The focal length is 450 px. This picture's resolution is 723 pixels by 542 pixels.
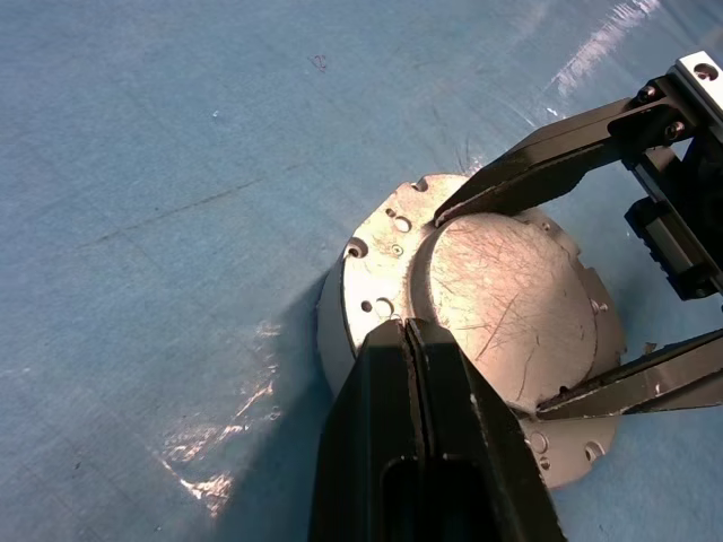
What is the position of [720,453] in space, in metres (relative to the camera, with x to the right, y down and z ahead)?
(0.154, 0.078, 0.187)

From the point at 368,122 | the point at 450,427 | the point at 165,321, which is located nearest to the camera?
the point at 450,427

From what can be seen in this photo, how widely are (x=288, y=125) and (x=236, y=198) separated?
0.04m

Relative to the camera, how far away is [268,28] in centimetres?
18.5

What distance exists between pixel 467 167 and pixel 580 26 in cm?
20.7

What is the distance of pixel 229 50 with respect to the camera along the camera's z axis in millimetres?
172

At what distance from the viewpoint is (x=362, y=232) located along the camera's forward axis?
0.12m

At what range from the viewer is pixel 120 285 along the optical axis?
121 mm

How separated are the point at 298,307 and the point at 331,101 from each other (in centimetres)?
9.3

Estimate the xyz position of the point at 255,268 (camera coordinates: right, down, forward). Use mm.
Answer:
(-33, -2, 139)

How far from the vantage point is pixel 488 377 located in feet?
0.35

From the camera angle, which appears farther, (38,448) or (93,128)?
(93,128)

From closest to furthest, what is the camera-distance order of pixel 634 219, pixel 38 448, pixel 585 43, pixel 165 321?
pixel 38 448 → pixel 165 321 → pixel 634 219 → pixel 585 43

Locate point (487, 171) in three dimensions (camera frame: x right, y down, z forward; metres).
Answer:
(0.036, -0.030, 0.128)

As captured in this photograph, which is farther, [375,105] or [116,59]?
[375,105]

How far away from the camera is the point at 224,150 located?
0.500 feet

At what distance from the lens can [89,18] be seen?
0.16 m

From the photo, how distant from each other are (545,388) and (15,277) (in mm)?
139

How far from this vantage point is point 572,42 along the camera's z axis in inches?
11.72

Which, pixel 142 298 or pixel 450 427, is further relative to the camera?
pixel 142 298

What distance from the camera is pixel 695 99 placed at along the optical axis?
12.3 cm

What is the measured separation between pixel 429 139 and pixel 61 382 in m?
0.16

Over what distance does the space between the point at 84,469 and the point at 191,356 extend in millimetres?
35
